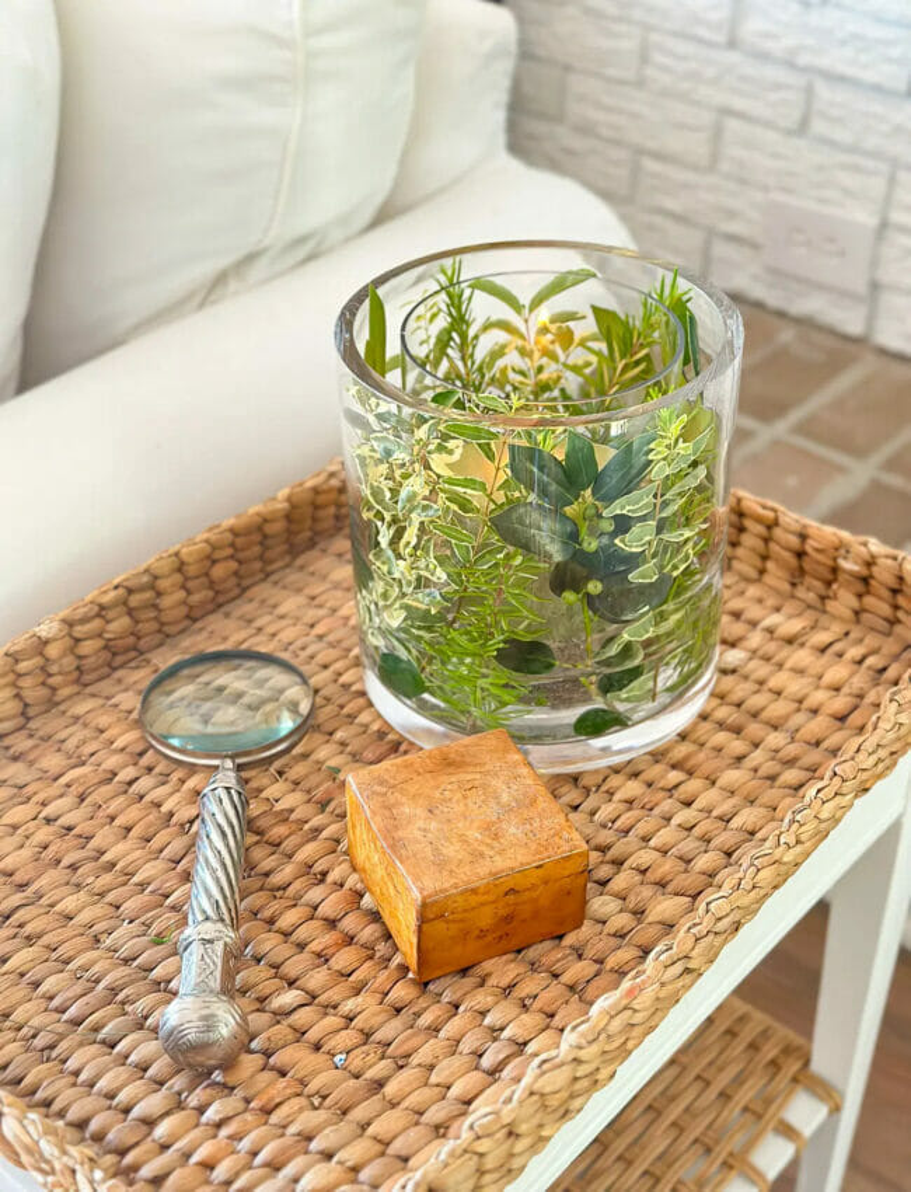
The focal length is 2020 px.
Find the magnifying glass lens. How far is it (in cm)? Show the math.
Location: (226, 704)
Endpoints: (142, 711), (311, 696)
Size in the image = sqrt((311 - 142)^2 + (711 - 696)^2) = 170 px
Actual size: about 8.7 cm
Depth = focal length * actual size / size in the image = 2020 * 8.7 / 170 = 103.4 cm
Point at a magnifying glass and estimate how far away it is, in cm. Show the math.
Location: (223, 738)
Endpoints: (202, 1070), (231, 649)
Size in the image = sqrt((231 - 202)^2 + (1070 - 649)^2) = 422 px
Actual size: about 20.9 cm
Depth = focal length * actual size / size in the image = 2020 * 20.9 / 422 = 100.0 cm
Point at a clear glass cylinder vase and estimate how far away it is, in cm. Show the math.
Location: (538, 494)
Endpoints: (534, 246), (547, 767)
Size in the image = sqrt((547 - 534)^2 + (767 - 246)^2) = 521 px
Actual size: about 24.6 cm
Depth = focal length * actual size / size in the image = 2020 * 24.6 / 521 = 95.4 cm
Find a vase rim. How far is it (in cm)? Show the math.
Location: (540, 420)
Endpoints: (335, 338), (742, 338)
Size in the image = 742 - 335 = 407 px
Actual size: about 19.0 cm
Depth = focal length * actual size / size in the image = 2020 * 19.0 / 407 = 94.3 cm
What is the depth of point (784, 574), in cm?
112.2
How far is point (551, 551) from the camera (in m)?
0.914
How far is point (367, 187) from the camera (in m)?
1.353
